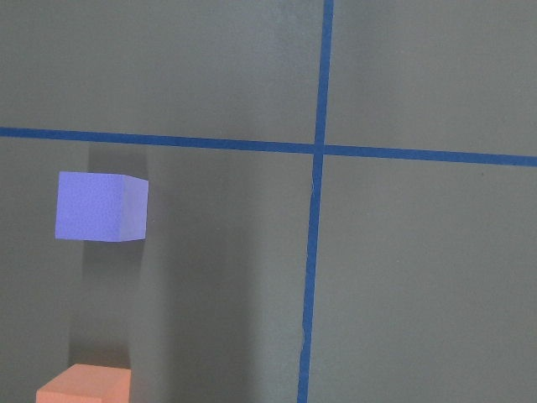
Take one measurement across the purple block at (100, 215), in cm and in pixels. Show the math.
Real size: about 6.1 cm
Opposite edges: (99, 240), (103, 173)
Size in pixels = sqrt((103 - 99)^2 + (240 - 173)^2) = 67 px
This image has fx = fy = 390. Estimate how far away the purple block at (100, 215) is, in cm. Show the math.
Depth = focal length * real size / size in pixels = 390 * 6.1 / 67 = 35.5 cm
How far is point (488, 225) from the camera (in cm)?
38.7
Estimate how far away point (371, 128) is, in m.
0.396
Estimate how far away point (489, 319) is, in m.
0.385
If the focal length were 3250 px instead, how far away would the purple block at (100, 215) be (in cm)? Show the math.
Depth = focal length * real size / size in pixels = 3250 * 6.1 / 67 = 295.9 cm
